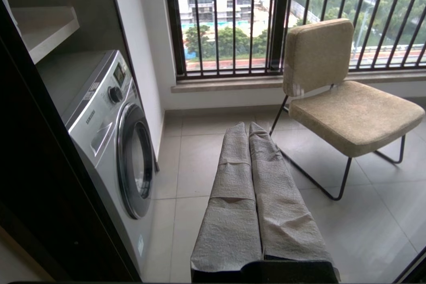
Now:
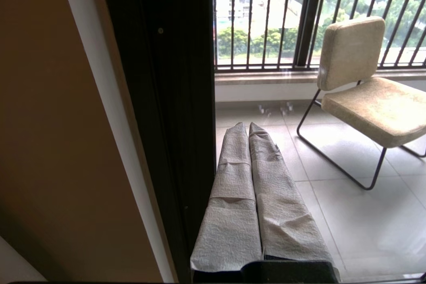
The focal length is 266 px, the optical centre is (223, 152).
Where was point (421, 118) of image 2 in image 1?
[388, 124]
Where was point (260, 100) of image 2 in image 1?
[231, 106]
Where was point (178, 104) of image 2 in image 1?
[16, 140]
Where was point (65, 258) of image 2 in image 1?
out of view
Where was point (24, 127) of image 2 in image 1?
out of view
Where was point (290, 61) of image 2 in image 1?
[263, 65]
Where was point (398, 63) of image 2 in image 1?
[375, 65]
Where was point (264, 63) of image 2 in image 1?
[235, 68]
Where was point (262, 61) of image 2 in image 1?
[233, 66]
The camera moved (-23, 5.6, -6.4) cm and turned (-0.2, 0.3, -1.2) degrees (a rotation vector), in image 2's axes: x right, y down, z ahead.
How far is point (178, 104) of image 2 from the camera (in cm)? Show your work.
Same point in image 1: (16, 140)
Lens distortion: small
Corrected for the turn = (16, 140) rotated by (0.2, -0.3, 1.2) degrees = (14, 135)
Disparity in x = 14 − 178 = -164 px
Pixels from centre = 14 − 223 = -209 px
Depth = (focal length × move right − pixels from centre × move ahead) ÷ disparity = (266 × (-23) − (-209) × (-6.4)) ÷ (-164) = (-6118 − 1337.6) ÷ (-164) = -7455.6 ÷ (-164) = 45.5 cm
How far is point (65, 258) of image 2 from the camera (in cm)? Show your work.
Same point in image 1: out of view, so can't triangulate
Depth by eye ≈ 48.5 cm
